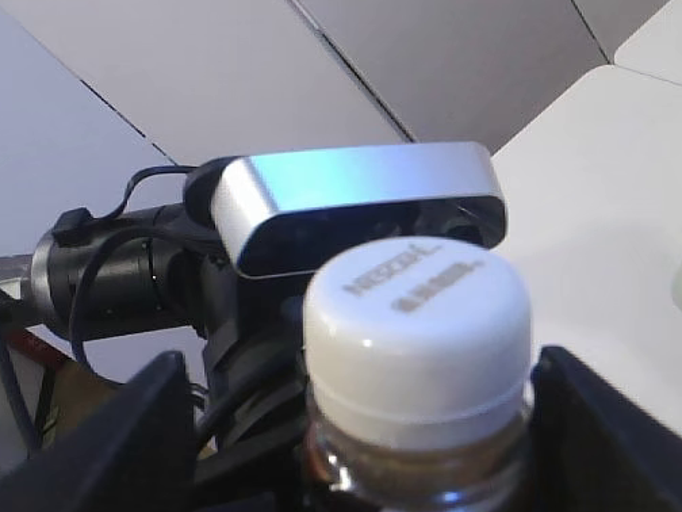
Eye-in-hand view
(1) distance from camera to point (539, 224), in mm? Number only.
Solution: 725
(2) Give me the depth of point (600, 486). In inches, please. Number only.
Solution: 3.5
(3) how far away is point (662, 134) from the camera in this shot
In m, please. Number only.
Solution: 0.684
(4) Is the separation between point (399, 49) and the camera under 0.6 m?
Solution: Nope.
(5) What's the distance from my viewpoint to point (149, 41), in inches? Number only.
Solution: 48.7
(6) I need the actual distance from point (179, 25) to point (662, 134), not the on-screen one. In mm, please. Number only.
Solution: 891
